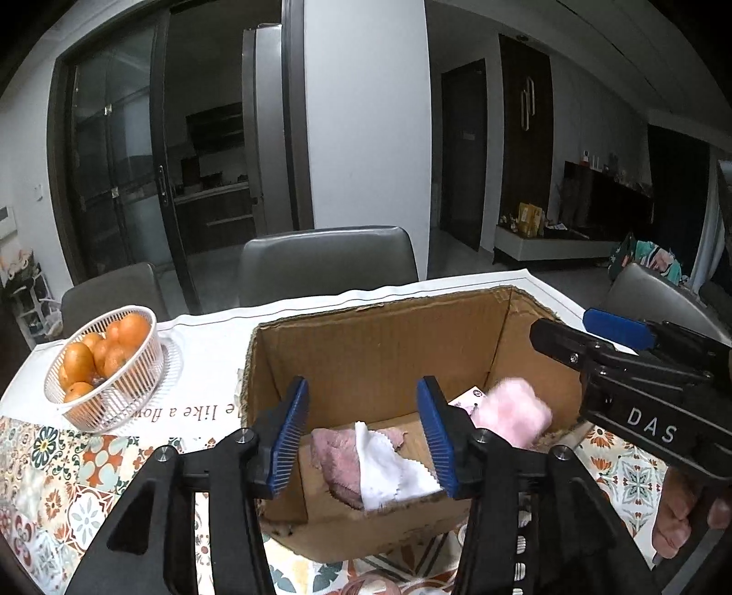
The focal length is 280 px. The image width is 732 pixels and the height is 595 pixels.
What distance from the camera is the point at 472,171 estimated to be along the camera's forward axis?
2.518 metres

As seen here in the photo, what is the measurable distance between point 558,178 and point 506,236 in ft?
3.349

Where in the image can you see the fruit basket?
(108,366)

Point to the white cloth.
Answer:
(389, 472)

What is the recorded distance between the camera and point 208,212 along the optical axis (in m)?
2.700

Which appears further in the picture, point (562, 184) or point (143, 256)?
point (562, 184)

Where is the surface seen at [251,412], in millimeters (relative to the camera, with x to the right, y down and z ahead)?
(-59, 54, 136)

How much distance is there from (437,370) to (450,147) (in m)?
3.334

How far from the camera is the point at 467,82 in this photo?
2.035 m

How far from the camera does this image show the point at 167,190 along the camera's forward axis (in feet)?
3.443

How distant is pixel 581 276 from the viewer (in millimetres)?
2172

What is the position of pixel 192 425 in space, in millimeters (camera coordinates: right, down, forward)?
(-210, 141, 281)

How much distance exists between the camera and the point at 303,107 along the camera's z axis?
37.89 inches

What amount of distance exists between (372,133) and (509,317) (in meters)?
1.160

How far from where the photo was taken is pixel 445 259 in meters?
2.545

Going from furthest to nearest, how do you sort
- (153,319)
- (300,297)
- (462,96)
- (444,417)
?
(462,96)
(300,297)
(153,319)
(444,417)

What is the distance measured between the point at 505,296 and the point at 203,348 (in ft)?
1.440

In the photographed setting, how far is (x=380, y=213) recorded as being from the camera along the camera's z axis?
1291 millimetres

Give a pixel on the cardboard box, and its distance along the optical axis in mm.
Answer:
[389, 339], 229 mm

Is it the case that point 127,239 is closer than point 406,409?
No
